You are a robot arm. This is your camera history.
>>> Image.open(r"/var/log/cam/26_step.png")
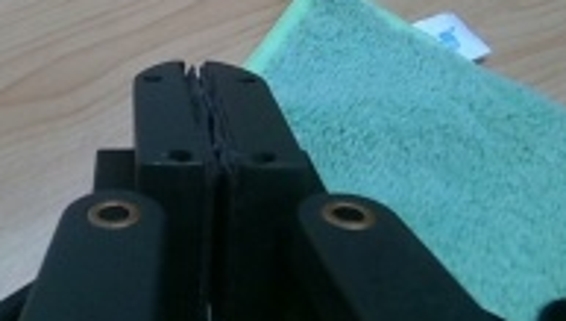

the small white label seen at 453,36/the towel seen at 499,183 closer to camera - the towel
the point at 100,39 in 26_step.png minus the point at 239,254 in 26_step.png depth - 101 millimeters
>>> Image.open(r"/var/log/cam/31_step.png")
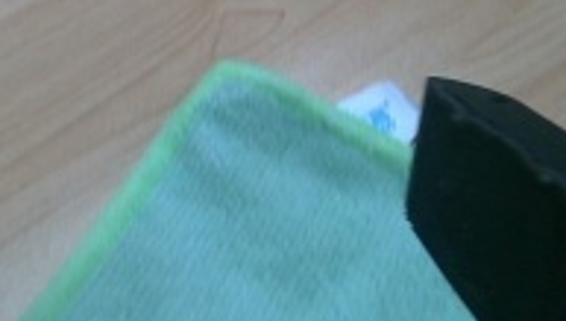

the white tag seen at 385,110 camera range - 200 millimeters
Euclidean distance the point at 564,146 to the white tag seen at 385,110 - 110 millimeters
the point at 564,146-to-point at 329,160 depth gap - 97 millimeters
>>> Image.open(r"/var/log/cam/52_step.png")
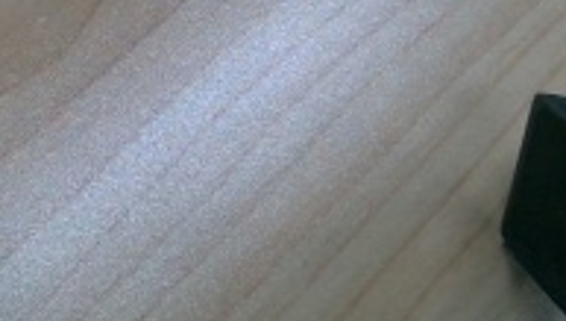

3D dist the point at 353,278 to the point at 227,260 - 19 millimeters
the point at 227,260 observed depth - 96 millimeters
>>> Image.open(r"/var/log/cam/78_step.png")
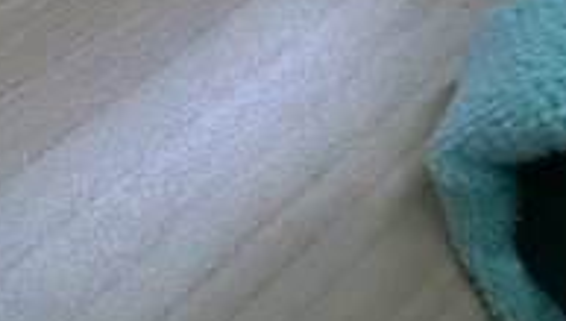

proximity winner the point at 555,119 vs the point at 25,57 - the point at 555,119
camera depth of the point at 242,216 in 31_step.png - 174 millimeters
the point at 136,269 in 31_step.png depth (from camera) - 160 millimeters
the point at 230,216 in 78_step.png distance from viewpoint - 99 millimeters
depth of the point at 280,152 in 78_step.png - 104 millimeters
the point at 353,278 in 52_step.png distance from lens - 99 millimeters
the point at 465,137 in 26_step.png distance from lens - 203 millimeters
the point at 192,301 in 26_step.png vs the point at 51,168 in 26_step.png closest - the point at 192,301 in 26_step.png
